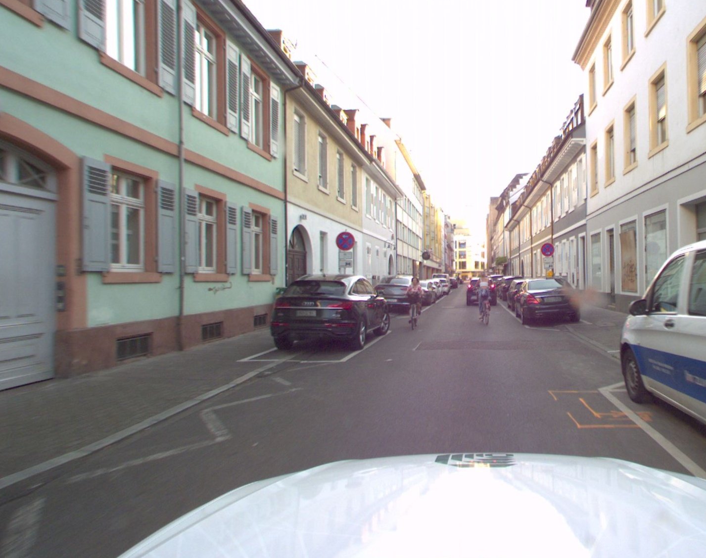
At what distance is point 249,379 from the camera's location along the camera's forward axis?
8085 mm

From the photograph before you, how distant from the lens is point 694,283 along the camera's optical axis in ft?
12.2

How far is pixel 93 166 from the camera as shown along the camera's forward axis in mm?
8810

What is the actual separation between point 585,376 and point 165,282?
26.7 ft

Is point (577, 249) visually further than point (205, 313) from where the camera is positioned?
Yes

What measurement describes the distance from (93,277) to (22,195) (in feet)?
5.02

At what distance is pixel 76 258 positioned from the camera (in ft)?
28.0

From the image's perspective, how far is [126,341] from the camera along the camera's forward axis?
9538 mm

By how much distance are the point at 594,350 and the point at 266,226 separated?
10.1m

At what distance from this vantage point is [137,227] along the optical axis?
1039 centimetres

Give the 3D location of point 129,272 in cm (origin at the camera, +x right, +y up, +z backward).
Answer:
(-385, 12, -994)

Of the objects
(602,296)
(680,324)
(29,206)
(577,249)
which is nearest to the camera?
(680,324)

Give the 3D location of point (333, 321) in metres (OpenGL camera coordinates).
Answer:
(-0.29, -0.84, -10.12)

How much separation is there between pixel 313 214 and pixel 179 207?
8626 mm

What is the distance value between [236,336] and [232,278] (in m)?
1.46

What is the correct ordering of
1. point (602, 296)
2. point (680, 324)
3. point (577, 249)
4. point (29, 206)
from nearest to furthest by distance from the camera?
point (680, 324) → point (29, 206) → point (602, 296) → point (577, 249)

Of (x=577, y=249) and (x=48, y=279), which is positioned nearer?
(x=48, y=279)

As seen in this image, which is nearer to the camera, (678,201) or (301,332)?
(301,332)

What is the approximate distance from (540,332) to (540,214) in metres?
25.0

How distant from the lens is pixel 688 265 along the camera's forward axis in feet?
12.5

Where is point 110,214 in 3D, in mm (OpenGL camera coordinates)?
(-3854, 1067, -9179)

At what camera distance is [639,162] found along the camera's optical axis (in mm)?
13805

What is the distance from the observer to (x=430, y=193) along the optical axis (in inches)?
2855
